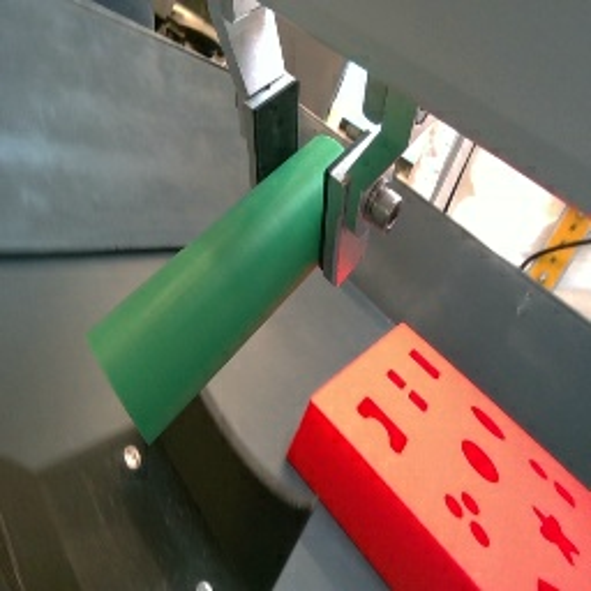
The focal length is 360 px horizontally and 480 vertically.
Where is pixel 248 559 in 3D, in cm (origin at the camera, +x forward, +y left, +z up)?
(20.0, 2.3, -11.1)

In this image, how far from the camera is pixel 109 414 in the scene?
24.7 cm

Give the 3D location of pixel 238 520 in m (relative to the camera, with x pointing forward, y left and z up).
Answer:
(0.201, 0.028, -0.095)

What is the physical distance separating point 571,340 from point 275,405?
39.9 cm

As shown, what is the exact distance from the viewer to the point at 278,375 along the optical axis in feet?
1.176

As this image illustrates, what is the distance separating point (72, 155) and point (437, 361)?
0.422m

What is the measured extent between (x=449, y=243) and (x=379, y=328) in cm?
14.3

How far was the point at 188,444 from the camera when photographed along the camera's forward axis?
223mm

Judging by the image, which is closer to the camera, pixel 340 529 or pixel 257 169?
pixel 257 169

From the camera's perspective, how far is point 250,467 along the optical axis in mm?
193

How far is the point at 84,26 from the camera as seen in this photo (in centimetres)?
37.8

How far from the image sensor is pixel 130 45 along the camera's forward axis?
1.373 feet

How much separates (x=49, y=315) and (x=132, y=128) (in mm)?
197

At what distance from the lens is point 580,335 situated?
45.4cm

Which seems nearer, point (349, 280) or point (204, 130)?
point (204, 130)

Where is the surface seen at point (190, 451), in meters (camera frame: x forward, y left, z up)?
(0.221, 0.061, -0.072)

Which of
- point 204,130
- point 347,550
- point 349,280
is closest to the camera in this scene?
point 347,550

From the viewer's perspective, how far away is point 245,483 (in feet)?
0.639

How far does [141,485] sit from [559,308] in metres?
0.515

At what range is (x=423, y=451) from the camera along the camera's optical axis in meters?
0.286

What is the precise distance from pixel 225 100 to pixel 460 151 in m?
0.380

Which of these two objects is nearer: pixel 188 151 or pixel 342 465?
pixel 342 465

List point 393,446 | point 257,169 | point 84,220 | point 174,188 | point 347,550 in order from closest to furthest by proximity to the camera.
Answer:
point 257,169
point 347,550
point 393,446
point 84,220
point 174,188
